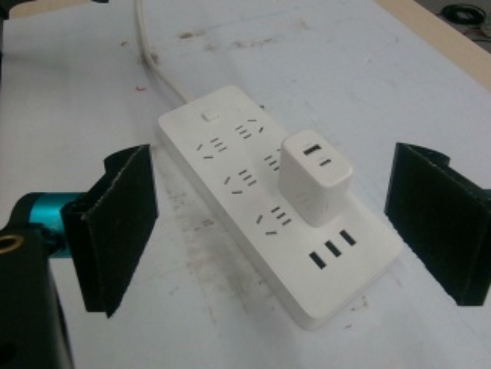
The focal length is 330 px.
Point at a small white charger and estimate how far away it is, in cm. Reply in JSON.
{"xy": [316, 171], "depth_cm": 20.3}
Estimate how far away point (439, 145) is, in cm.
31.8
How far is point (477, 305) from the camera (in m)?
0.084
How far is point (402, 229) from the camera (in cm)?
11.2
